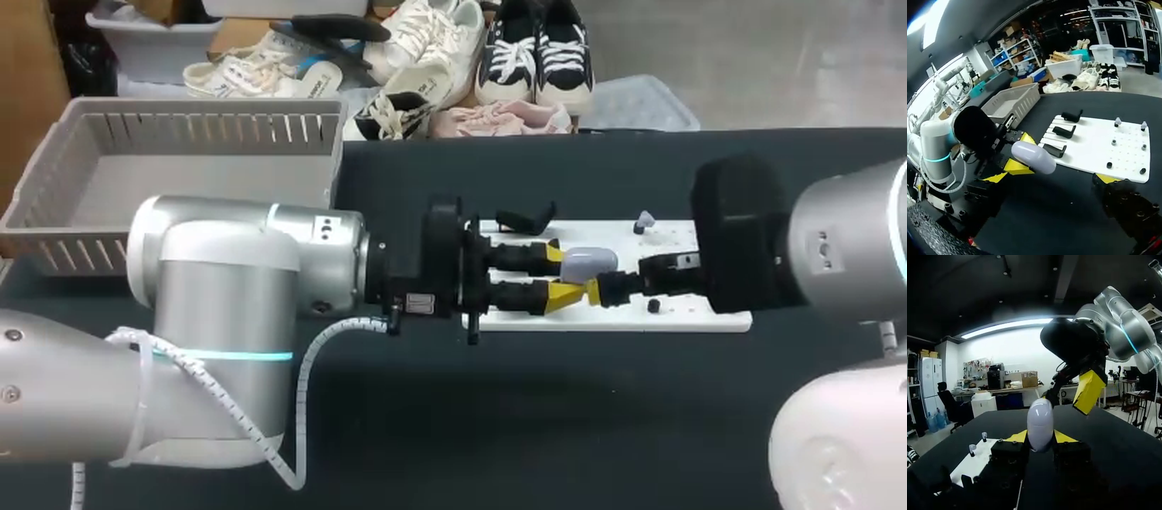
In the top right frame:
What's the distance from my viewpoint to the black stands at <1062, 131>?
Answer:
11.2 inches.
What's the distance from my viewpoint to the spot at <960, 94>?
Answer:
131.5 inches.
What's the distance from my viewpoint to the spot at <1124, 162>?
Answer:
6.7 inches.
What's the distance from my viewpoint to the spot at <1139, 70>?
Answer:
61.7 inches.
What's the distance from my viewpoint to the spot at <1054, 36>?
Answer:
106.5 inches.
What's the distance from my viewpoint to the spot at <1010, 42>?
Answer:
116.2 inches.
